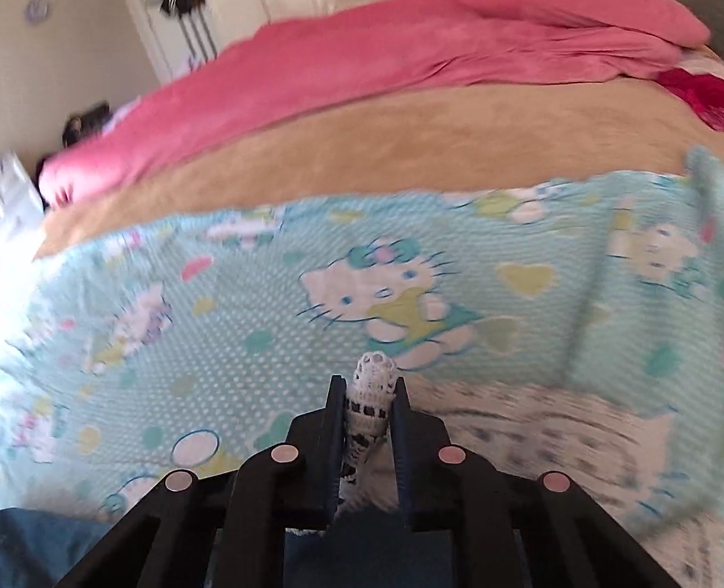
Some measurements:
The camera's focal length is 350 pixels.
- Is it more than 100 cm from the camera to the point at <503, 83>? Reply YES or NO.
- NO
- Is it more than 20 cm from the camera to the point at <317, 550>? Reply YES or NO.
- NO
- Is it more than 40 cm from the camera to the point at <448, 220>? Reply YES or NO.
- NO
